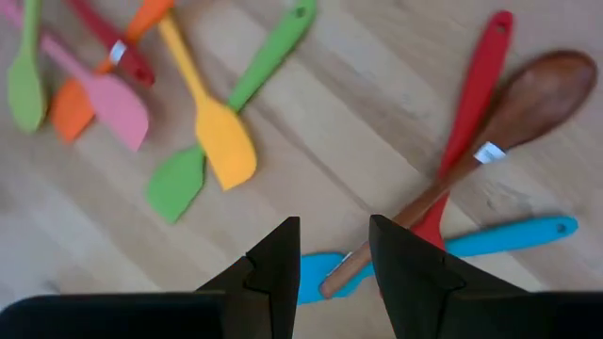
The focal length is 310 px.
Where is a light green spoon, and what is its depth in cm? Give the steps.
Position in the image: (23, 76)
Endpoints: (22, 27), (29, 132)
Apparent size = √((29 − 22)² + (132 − 27)²) = 105 px
Physical size ≈ 8.9 cm
Depth = focal length × physical size ÷ apparent size = 310 × 8.9 ÷ 105 = 26.3 cm
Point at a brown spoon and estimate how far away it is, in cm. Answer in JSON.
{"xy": [513, 119], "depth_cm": 17.4}
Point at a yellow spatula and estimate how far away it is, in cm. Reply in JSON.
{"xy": [212, 119], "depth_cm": 22.4}
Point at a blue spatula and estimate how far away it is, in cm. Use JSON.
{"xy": [490, 239], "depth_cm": 20.0}
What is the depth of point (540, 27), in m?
0.17
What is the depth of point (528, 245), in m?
0.19
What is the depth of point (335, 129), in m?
0.22
